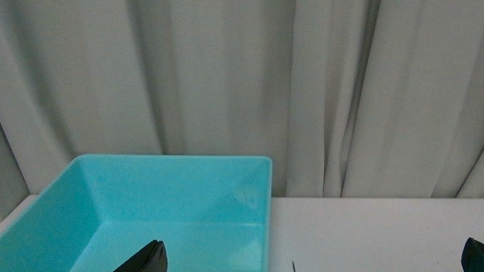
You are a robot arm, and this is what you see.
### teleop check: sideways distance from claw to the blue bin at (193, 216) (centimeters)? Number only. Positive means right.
-11.8

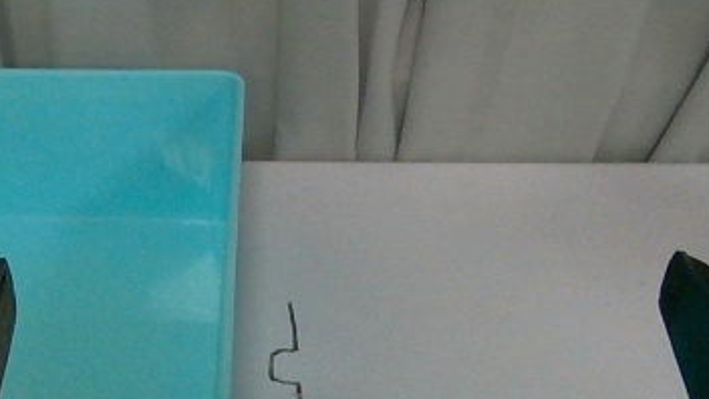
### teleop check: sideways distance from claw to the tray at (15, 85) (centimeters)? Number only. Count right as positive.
-14.2

